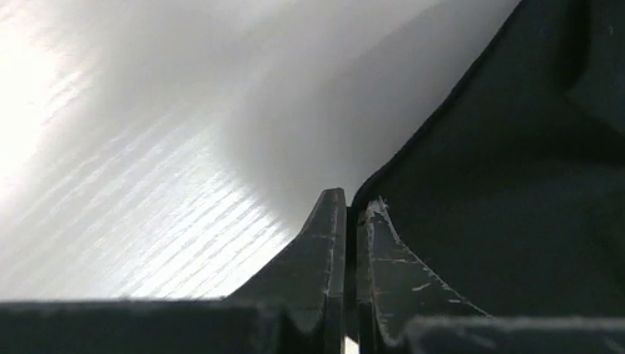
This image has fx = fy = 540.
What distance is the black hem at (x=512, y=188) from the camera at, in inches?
9 in

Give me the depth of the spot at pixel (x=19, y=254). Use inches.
7 in

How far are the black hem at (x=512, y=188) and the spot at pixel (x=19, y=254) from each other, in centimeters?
18 cm

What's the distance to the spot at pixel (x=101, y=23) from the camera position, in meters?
0.17 m

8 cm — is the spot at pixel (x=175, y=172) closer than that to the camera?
no

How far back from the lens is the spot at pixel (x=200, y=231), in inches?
8 in

